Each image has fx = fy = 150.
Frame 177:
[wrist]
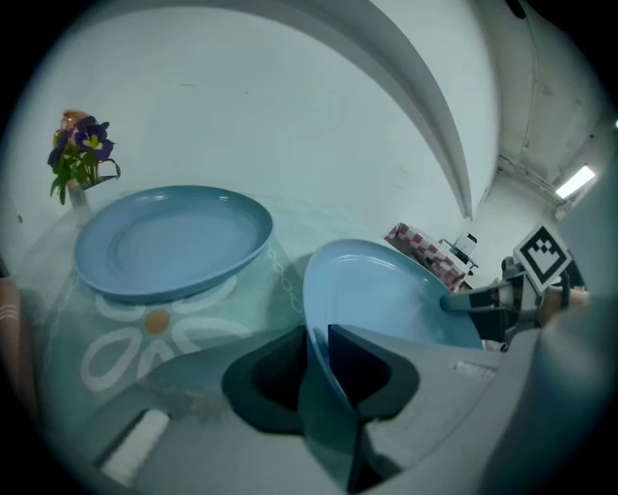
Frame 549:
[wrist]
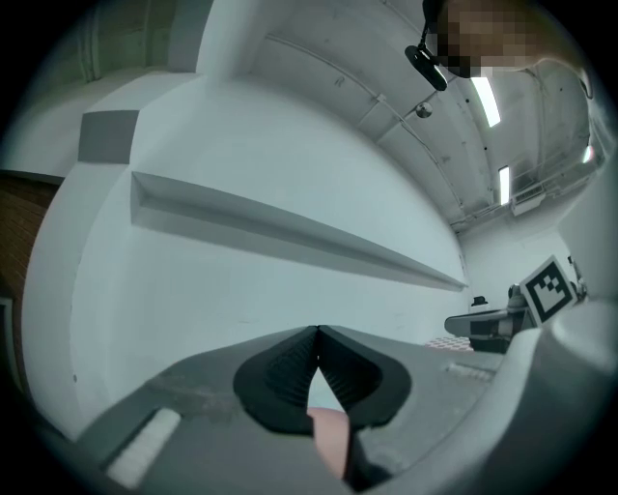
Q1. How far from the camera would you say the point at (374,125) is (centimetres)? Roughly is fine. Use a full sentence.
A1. Relative to the camera, the point at (374,125) sits at a depth of 133 centimetres.

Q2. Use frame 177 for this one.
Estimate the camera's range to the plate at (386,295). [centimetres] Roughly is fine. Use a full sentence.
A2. Seen from the camera, the plate at (386,295) lies at a depth of 18 centimetres.

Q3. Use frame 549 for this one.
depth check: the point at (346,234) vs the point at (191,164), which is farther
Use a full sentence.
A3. Ranking the point at (346,234) and the point at (191,164) by depth, the farther comes out as the point at (346,234).

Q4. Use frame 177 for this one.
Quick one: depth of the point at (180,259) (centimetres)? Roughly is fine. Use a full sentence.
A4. Seen from the camera, the point at (180,259) lies at a depth of 13 centimetres.

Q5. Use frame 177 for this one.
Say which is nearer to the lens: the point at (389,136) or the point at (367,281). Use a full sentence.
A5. When the point at (389,136) and the point at (367,281) are compared by distance to the camera, the closer is the point at (367,281).

